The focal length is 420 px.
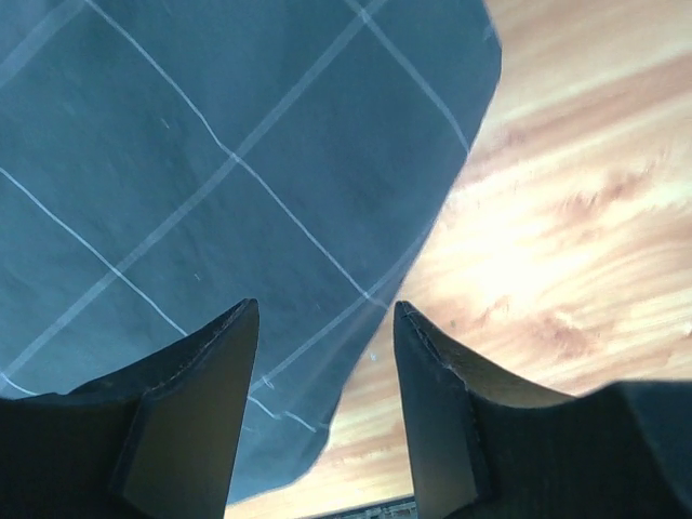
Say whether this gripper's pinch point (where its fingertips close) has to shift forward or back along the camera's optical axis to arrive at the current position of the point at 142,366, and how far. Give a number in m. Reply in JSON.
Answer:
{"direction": "back", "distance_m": 0.061}

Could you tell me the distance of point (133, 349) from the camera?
0.869ft

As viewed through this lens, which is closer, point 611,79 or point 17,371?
point 611,79

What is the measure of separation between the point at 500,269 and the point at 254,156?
17.3 cm

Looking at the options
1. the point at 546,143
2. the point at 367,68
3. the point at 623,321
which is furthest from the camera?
the point at 623,321

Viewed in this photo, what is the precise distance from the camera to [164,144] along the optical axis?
0.226 meters

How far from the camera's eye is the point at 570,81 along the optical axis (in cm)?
23.2

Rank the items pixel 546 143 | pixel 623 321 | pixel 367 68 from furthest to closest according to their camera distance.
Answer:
pixel 623 321
pixel 546 143
pixel 367 68

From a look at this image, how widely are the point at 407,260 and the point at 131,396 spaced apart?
8.76 inches

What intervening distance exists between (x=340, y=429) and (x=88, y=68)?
1.001ft

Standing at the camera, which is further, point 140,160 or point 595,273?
point 595,273

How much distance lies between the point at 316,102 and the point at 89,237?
0.490ft

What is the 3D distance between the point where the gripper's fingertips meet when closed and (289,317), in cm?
13.0

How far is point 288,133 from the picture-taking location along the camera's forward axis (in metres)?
0.227

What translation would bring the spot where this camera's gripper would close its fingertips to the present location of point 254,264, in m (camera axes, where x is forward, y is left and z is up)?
(0.107, 0.047, 0.015)

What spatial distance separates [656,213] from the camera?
25.4 centimetres

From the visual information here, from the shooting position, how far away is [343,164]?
238 millimetres

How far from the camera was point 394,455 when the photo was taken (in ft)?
1.162

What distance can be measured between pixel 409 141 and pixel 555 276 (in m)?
0.135

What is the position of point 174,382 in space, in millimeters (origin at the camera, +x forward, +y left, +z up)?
(78, 32, -24)

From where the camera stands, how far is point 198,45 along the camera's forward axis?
0.687 feet

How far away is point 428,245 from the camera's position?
0.915 feet

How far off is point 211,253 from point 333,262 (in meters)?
0.073

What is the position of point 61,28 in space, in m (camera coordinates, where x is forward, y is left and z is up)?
(0.205, 0.139, 0.112)

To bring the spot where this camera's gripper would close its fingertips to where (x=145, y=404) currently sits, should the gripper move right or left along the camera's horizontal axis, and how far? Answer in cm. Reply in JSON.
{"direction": "left", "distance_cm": 2.5}

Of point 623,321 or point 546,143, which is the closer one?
point 546,143

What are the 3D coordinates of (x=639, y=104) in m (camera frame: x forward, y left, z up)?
(0.233, -0.166, 0.085)
